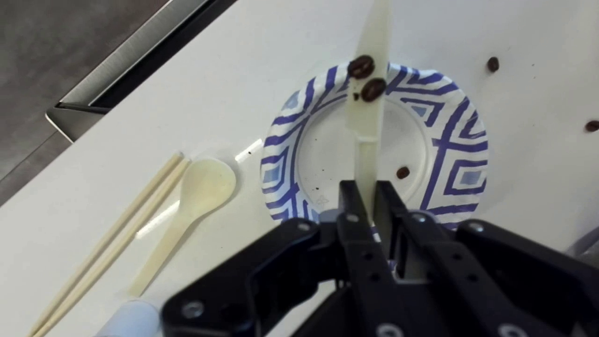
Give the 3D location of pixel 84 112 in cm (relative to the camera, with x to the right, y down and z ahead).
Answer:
(-18.3, -4.8, 28.7)

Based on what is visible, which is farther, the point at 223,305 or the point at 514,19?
the point at 514,19

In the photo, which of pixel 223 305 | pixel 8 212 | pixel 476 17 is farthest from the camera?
pixel 8 212

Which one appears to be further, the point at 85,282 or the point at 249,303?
the point at 85,282

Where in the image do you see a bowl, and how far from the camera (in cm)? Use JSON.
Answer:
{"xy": [281, 140], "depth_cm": 21.7}

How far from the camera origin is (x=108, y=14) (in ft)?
3.28

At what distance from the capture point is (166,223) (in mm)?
271

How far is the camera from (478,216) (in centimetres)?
28.0

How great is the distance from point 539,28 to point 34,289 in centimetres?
43.8

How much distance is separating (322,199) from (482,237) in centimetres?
16.0

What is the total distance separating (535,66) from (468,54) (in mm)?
50

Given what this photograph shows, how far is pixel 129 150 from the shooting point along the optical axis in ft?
0.83

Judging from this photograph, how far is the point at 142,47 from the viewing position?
27.9cm

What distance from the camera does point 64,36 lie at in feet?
3.33

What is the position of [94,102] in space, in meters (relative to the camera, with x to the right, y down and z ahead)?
(-0.176, -0.057, 0.292)

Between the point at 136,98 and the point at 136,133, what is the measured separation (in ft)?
0.08

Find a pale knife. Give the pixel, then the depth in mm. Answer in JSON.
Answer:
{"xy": [364, 117], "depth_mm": 160}

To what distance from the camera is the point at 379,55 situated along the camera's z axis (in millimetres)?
151

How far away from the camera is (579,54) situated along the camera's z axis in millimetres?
242
